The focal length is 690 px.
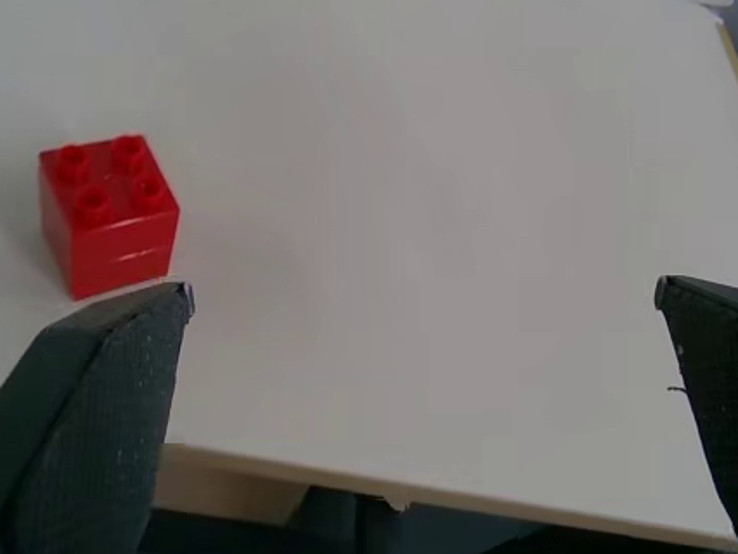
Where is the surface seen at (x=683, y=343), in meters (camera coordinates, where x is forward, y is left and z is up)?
(0.097, -0.045, -0.010)

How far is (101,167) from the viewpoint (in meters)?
0.196

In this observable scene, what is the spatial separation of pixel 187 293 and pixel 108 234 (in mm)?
95

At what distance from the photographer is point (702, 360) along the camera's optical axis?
9.0cm

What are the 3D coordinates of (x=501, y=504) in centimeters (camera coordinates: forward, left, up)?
(23.1, -4.5, -7.6)

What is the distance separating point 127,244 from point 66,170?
26mm

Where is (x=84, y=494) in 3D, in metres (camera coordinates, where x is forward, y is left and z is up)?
(0.068, 0.028, -0.021)

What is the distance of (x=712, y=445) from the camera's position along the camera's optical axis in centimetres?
8.8

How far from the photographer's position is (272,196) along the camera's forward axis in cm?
25.6

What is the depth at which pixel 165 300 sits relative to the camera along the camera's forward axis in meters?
0.096

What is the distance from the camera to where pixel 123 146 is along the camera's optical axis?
0.199 m

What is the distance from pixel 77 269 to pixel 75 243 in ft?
0.043

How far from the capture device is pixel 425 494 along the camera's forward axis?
0.738ft

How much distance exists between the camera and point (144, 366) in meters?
0.087

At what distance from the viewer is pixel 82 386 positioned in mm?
69
